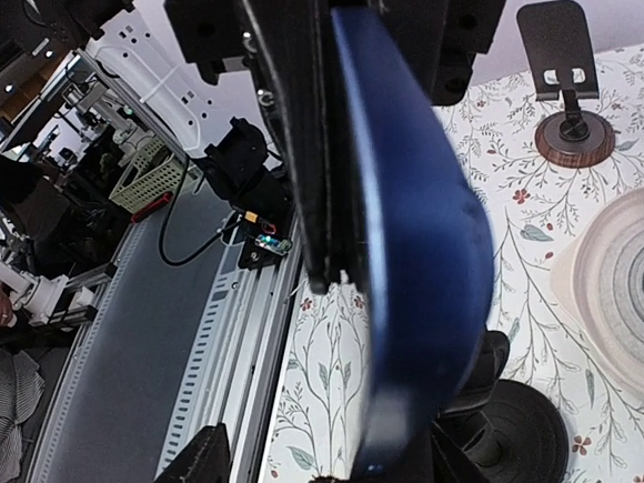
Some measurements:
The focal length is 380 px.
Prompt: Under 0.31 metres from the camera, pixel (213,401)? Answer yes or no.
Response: No

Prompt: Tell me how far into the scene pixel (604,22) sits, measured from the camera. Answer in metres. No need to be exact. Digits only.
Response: 0.41

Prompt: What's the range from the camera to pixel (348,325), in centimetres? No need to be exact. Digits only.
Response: 36

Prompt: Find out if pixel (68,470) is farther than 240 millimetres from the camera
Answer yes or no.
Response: Yes

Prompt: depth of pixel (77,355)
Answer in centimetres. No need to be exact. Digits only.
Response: 64

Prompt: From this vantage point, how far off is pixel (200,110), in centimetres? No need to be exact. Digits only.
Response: 40

